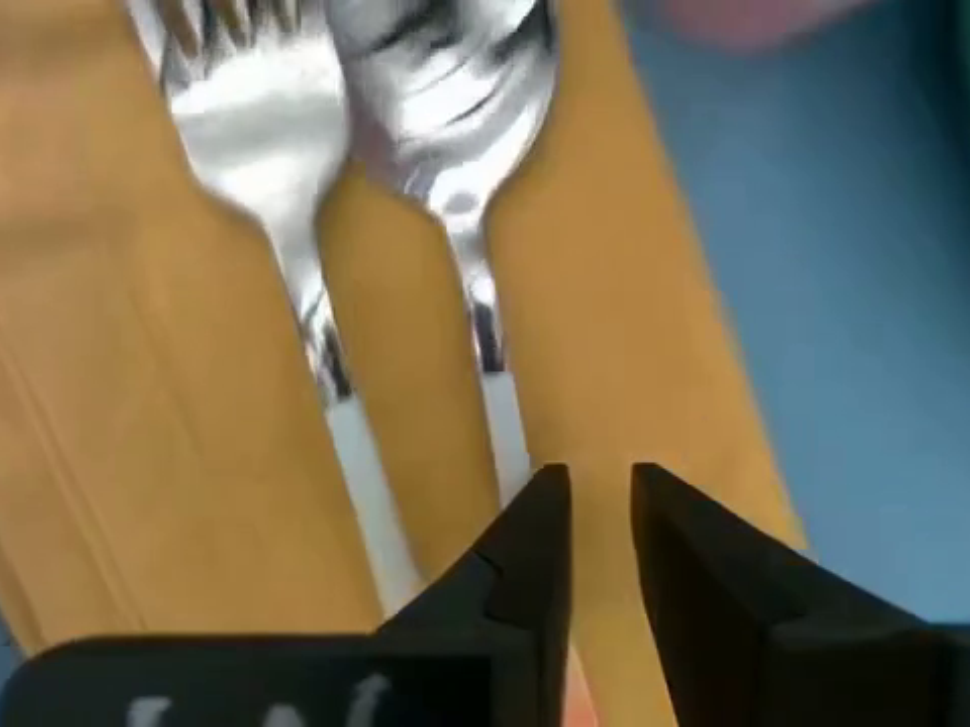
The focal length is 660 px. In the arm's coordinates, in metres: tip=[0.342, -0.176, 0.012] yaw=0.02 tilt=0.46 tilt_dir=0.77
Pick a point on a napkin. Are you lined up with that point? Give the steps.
Napkin: pixel (63, 346)
Where the gripper would land: (564, 470)
Offset right in the image ~ -0.081 m
Offset up in the image ~ 0.024 m
Image right, in the arm's axes = (cos(yaw), sin(yaw)) = (cos(0.02), sin(0.02)) = (1.000, 0.020)
Image up, in the arm's axes = (-sin(yaw), cos(yaw)) = (-0.020, 1.000)
Move = offset right * image right + offset up * image up = -0.081 * (1.000, 0.020) + 0.024 * (-0.020, 1.000) = (-0.081, 0.022) m
Goal = tip + move = (0.342, -0.176) + (-0.081, 0.022) = (0.261, -0.154) m
Distance to move = sqrt((-0.081)**2 + 0.022**2) = 0.084 m
Lined up (within 0.02 m)? 0.084 >= 0.02, so no
